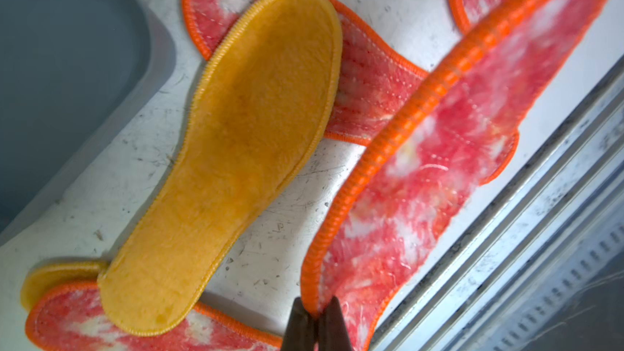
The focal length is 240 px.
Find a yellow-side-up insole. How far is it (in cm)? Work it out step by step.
Position in the image: (264, 96)
Edge pixels: (184, 142), (280, 191)
Span in the image = √((280 − 184)² + (191 − 142)²) = 108 px
Physical span ≈ 6.8 cm
Depth = focal length × physical span ÷ span in the image = 240 × 6.8 ÷ 108 = 15.1 cm
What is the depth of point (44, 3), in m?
0.134
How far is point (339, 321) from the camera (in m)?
0.078
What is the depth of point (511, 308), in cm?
22.7
